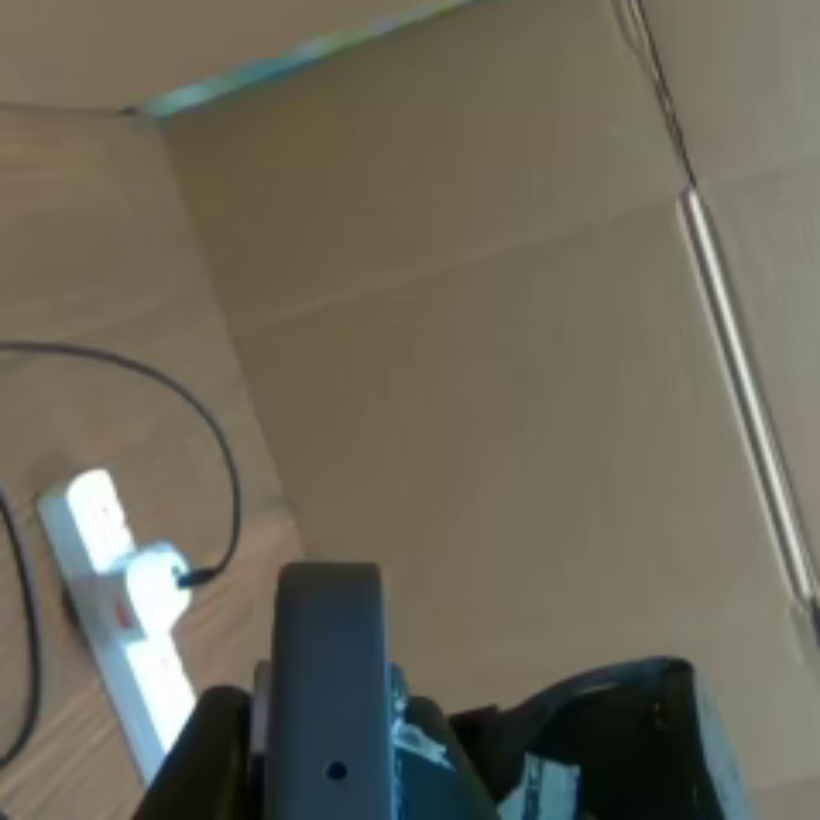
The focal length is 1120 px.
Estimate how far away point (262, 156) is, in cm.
103.3
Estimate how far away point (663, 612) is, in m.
1.015
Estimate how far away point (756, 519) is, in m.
0.981
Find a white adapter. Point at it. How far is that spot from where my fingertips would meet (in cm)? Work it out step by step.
Where the fingertips would meet: at (327, 742), depth ≈ 9.5 cm
White adapter: at (125, 591), depth ≈ 67.2 cm
Ahead = object depth − fingertip depth = 67.2 − 9.5 = 57.7 cm
Right of the fingertips ≈ -12.8 cm
Down from the fingertips ≈ 11.3 cm
Distance = √(ahead² + right² + down²) = √(57.7² + (-12.8)² + 11.3²) = 60.2 cm
